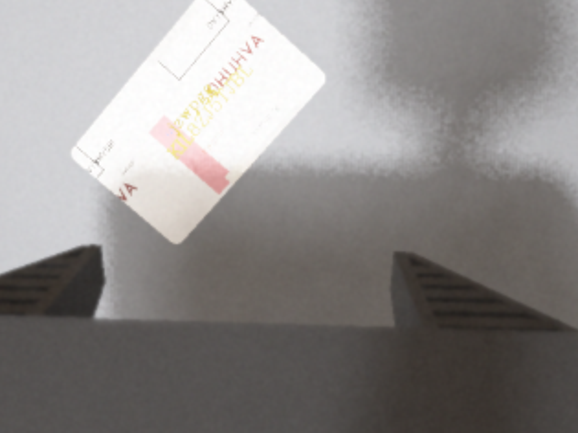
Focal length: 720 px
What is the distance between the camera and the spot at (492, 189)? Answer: About 27 centimeters.
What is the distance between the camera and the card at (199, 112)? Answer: About 26 centimeters.
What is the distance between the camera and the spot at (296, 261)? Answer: About 28 centimeters.
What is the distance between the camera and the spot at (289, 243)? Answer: About 27 centimeters.
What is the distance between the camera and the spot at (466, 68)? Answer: About 26 centimeters.
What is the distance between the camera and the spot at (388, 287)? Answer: About 28 centimeters.
